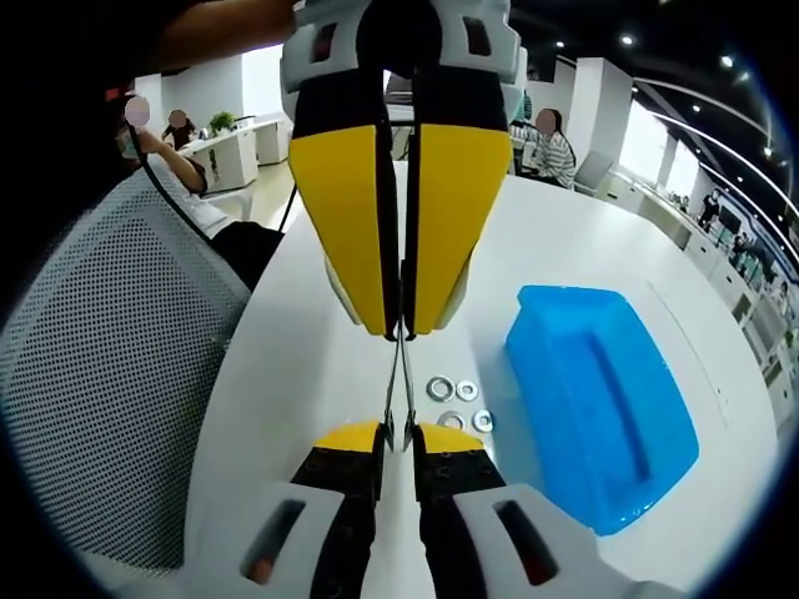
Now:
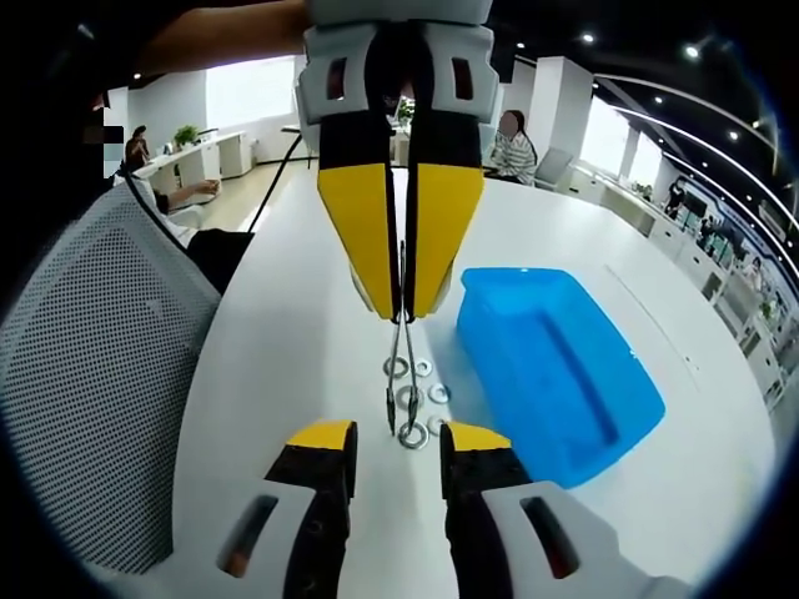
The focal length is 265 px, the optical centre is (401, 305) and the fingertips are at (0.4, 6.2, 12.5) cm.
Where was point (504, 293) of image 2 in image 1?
[559, 313]
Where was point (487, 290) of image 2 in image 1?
[543, 309]
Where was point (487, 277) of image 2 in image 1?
[544, 295]
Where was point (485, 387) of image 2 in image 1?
[531, 416]
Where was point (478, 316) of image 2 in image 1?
[530, 336]
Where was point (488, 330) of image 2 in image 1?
[539, 352]
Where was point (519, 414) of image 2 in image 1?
[563, 449]
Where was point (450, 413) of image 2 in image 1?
[492, 443]
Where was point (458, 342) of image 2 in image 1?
[507, 365]
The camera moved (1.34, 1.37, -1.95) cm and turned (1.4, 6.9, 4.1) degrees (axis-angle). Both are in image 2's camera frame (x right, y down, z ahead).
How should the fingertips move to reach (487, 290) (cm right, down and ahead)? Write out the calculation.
Same point in image 1: (543, 309)
Lens distortion: too large to triangulate
Depth by eye: about 21.0 cm
Right of the camera: about 7.1 cm
Down from the camera: about -1.3 cm
From the fingertips = (right, down, depth) - fingertips = (7.1, -1.3, 21.0) - (0.4, 6.2, 12.5) = (6.7, -7.5, 8.5) cm
Between the fingers? no
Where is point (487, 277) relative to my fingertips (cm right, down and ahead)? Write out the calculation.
Same point in image 1: (544, 295)
Lens distortion: too large to triangulate
Depth by eye: about 20.2 cm
Right of the camera: about 6.9 cm
Down from the camera: about -2.2 cm
From the fingertips = (right, down, depth) - fingertips = (6.9, -2.2, 20.2) - (0.4, 6.2, 12.5) = (6.5, -8.4, 7.7) cm
Between the fingers? no
